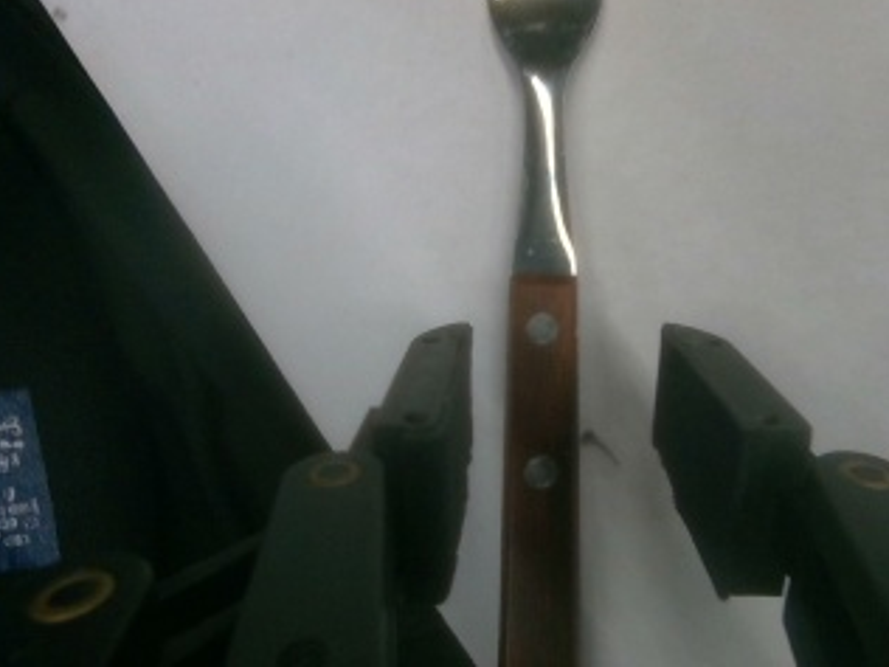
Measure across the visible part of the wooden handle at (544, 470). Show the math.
Real span ≈ 1.3 cm
Endpoints: (503, 470), (574, 471)
Span in pixels = √((574 − 503)² + (471 − 470)²) = 71 px
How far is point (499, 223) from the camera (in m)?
0.13
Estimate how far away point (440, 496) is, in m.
0.07
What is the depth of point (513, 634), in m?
0.10
